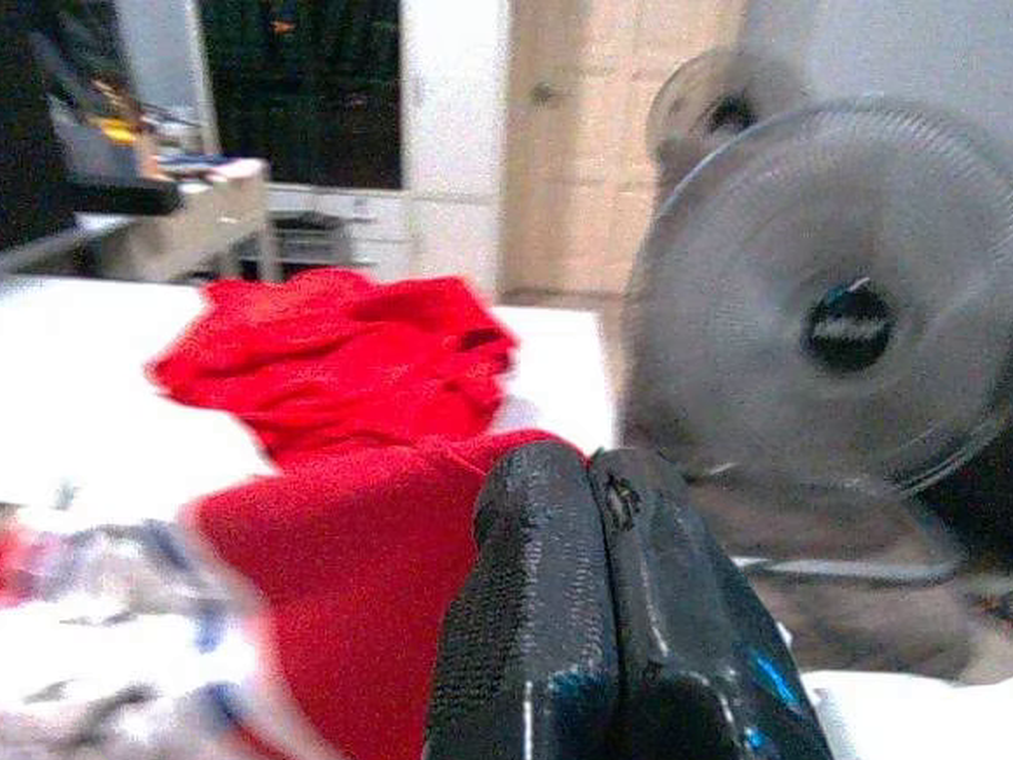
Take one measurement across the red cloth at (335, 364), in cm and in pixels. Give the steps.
Physical size ≈ 28.8 cm
Edge pixels: (161, 384), (513, 344)
Apparent size = sqrt((513 - 161)^2 + (384 - 344)^2) = 354 px
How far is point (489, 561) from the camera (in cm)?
6.8
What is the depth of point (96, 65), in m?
1.063
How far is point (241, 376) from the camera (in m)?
0.536
